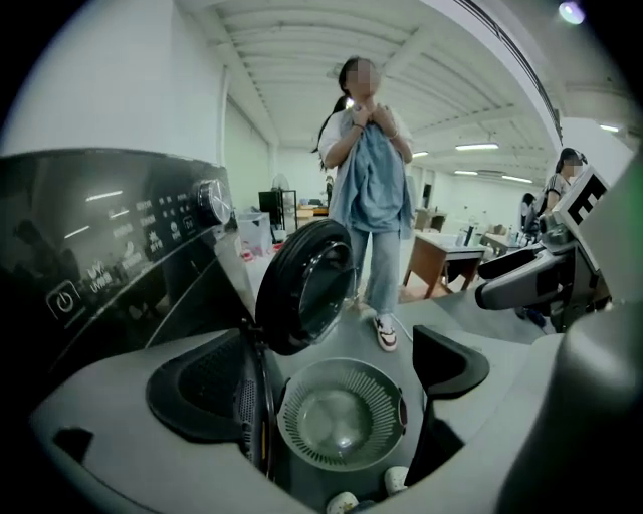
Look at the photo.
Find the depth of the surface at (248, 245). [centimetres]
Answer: 140 centimetres
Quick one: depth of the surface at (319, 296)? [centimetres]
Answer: 45 centimetres
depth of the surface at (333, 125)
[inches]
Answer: 24 inches
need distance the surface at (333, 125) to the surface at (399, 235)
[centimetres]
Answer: 65 centimetres
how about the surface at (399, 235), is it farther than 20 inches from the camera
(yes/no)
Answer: yes
